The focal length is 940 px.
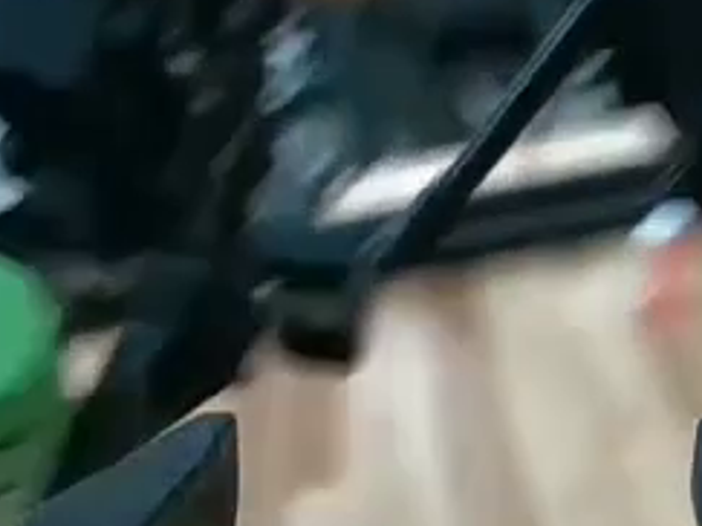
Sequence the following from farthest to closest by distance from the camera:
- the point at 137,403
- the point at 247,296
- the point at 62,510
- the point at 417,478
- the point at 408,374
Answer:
the point at 408,374, the point at 417,478, the point at 247,296, the point at 137,403, the point at 62,510

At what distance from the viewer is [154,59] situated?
278 mm

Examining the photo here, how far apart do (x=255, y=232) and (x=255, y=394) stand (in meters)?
0.329

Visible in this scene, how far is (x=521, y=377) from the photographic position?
0.562 metres

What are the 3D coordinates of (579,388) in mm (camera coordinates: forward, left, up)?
(543, -135, -74)

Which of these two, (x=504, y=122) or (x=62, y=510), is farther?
(x=504, y=122)

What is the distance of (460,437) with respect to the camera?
20.79 inches

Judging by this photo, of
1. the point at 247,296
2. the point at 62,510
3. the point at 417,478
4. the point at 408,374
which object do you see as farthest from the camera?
the point at 408,374

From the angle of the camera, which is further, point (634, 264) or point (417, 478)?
point (634, 264)

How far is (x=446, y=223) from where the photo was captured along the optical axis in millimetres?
688

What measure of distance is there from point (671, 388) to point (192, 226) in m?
0.342

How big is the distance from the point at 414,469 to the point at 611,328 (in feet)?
0.538

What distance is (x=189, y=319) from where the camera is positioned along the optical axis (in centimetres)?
27.1

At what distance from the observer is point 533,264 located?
26.25 inches

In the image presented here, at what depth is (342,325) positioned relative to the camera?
0.278 m

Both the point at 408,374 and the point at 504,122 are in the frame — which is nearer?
the point at 408,374

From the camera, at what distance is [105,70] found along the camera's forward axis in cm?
27.1

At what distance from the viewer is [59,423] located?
0.775ft

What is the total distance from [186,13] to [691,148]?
477mm

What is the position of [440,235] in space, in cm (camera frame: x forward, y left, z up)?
(69.0, -6.7, 2.0)

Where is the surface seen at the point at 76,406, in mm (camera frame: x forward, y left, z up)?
(243, 70, -37)

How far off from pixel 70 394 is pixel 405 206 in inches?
19.07

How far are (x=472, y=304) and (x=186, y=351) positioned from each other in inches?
15.52
